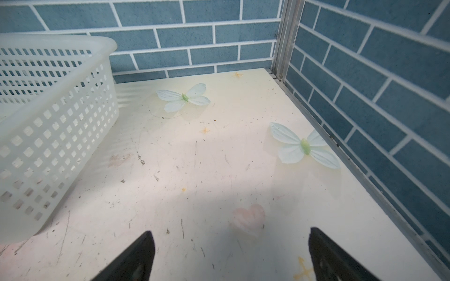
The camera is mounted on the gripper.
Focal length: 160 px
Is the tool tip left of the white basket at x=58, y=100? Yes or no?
No.
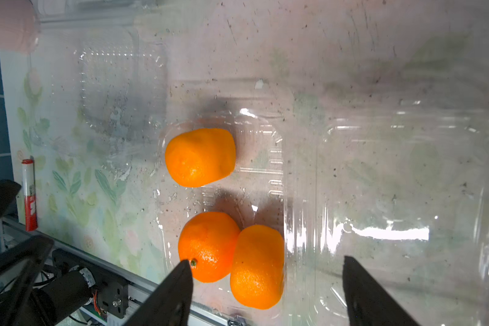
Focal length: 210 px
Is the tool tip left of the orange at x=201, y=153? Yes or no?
No.
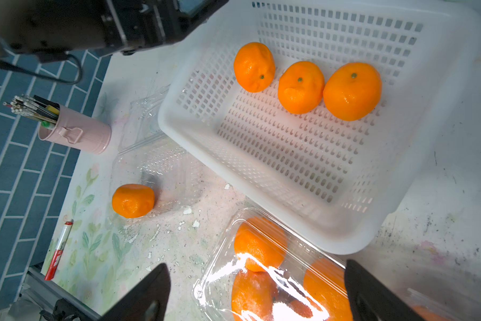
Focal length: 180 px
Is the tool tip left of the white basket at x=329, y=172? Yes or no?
Yes.
